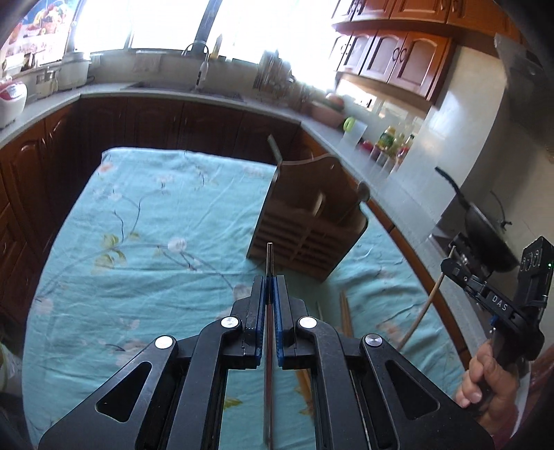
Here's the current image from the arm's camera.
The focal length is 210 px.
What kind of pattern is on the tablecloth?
A floral pattern.

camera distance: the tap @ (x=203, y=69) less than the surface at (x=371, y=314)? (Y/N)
N

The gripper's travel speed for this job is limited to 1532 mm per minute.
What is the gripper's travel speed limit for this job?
The travel speed limit is 1532 mm per minute.

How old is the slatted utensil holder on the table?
Can't tell from the photo.

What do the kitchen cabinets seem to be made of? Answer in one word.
Wood

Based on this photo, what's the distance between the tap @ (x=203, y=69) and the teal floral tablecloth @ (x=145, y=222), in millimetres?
1411mm

